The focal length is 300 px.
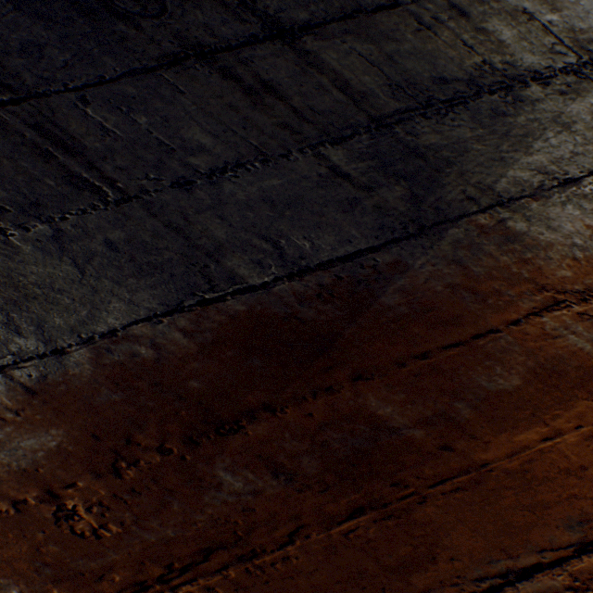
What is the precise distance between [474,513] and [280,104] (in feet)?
3.36

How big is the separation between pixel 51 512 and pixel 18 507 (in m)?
0.06

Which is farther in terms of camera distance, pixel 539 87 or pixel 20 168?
pixel 539 87

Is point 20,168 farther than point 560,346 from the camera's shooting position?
No

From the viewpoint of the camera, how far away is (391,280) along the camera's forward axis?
68 cm

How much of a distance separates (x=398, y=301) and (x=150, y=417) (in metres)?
0.60

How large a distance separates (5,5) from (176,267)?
64cm

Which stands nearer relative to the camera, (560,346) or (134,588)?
(134,588)

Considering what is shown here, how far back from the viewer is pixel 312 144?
2.28 ft

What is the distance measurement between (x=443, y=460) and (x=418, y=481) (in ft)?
0.24

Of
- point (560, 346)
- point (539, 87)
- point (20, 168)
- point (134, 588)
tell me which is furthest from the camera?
point (539, 87)

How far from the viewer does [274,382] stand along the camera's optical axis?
0.65 meters

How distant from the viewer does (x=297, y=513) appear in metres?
0.63

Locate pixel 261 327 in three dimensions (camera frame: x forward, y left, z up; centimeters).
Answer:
(66, 8, -7)

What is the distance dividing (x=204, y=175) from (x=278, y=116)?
0.22m

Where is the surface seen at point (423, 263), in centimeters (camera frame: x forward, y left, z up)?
(69, -30, 8)

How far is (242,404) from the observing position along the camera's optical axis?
2.10 feet

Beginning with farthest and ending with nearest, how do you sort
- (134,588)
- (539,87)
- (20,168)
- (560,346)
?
(539,87)
(560,346)
(20,168)
(134,588)

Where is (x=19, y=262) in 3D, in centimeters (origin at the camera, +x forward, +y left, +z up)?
(63, 59, 7)

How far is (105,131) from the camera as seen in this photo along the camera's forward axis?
66cm

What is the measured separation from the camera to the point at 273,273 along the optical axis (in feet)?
2.19

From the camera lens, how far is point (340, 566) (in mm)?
627

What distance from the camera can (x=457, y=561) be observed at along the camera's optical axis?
643 millimetres
